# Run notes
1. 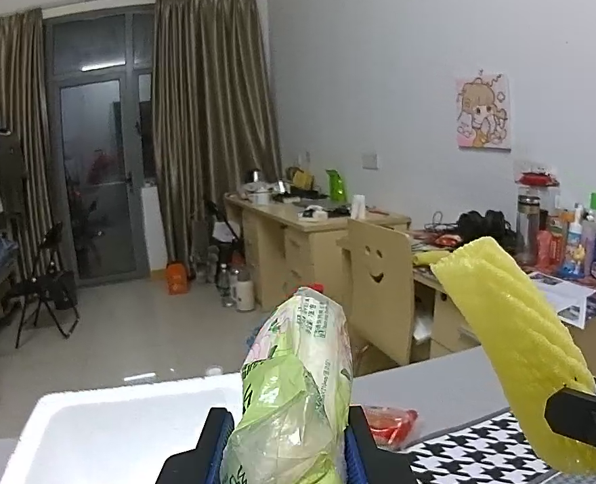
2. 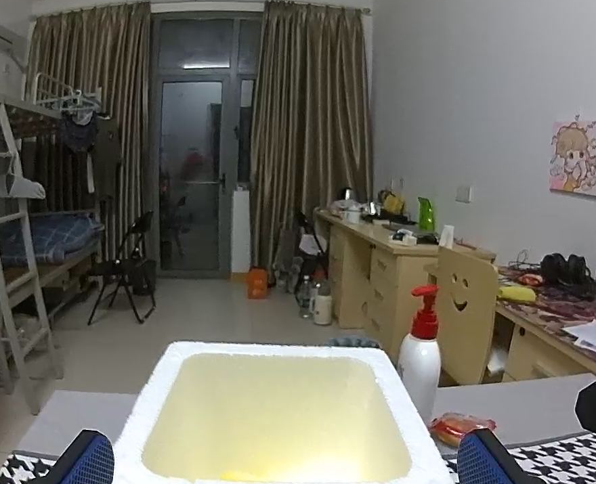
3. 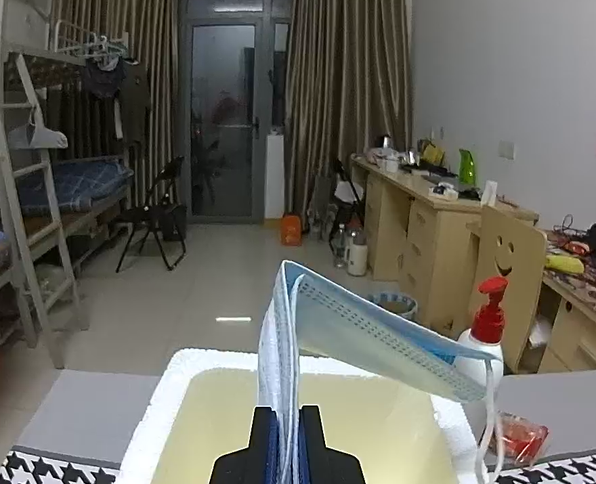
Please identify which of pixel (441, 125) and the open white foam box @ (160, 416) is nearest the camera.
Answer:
The open white foam box @ (160, 416).
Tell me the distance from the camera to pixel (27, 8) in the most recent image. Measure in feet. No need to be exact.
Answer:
9 feet.
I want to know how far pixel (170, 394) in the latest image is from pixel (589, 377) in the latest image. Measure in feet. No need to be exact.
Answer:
2 feet.
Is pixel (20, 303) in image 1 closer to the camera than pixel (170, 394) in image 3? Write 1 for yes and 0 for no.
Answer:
0
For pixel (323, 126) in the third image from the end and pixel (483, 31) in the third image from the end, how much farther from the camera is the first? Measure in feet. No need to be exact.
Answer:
5 feet.
